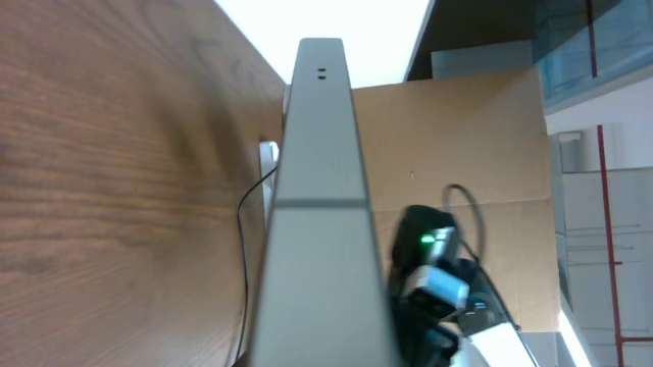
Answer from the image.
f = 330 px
Q: Camera-wise, the surface at (479, 308) or the surface at (631, 286), which is closer? Answer in a sentence.
A: The surface at (479, 308) is closest.
Q: Where along the depth axis is the surface at (568, 249), counting from the camera? Round it. Answer in a sentence.
A: The camera is 10ft from the surface at (568, 249).
Q: Find the depth of the surface at (94, 89). Round it. Tell me briefly.
A: 1ft from the camera.
Q: Checking: how far is the surface at (611, 129) from my camera right now? Round it. Answer in a sentence.
A: It's about 9ft away.
Q: Give the depth of the surface at (562, 73) relative to the camera. Round it. Tell me briefly.
A: Close to 10ft.
